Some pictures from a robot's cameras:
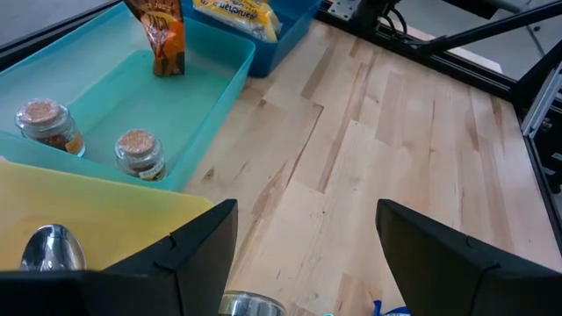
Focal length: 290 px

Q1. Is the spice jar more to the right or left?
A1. Left.

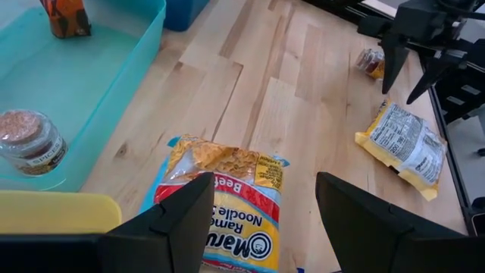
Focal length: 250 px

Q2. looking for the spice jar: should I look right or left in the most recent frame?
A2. Right.

